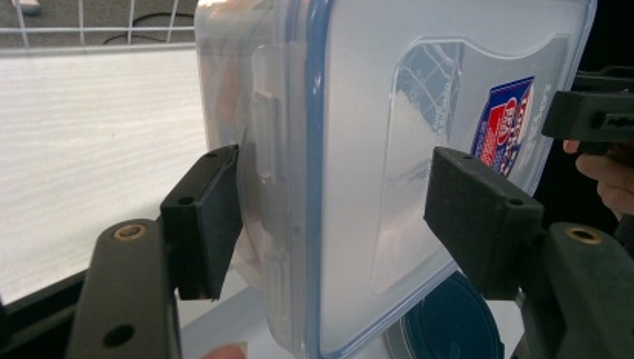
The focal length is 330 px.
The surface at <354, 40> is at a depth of 8 centimetres.
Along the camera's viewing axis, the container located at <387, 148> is 10 centimetres out.
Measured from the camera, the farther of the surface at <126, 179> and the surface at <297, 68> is the surface at <126, 179>.
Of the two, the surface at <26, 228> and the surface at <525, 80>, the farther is the surface at <26, 228>.
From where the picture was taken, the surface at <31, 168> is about 31 centimetres away.
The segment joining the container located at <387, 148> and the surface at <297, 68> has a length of 4 centimetres.
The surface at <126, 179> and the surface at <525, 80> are 36 centimetres apart.
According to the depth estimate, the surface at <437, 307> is 39 centimetres from the camera.
